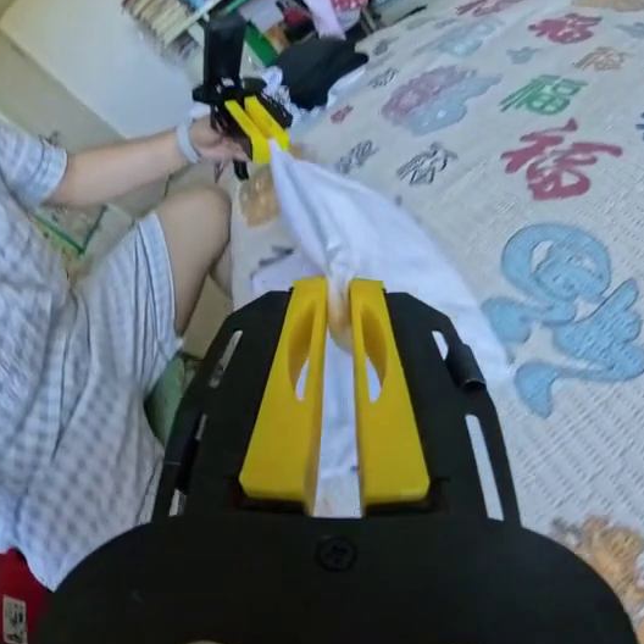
Guess how far the spot at pixel 620,223 is from the lens. Report lengths in meters.
Answer:
Roughly 0.18 m.
Compared with the spot at pixel 514,209, is the spot at pixel 64,333 closer to the camera?
Answer:
No.
Does the spot at pixel 64,384 or the spot at pixel 401,14 sit farther from the camera?
Answer:
The spot at pixel 401,14.
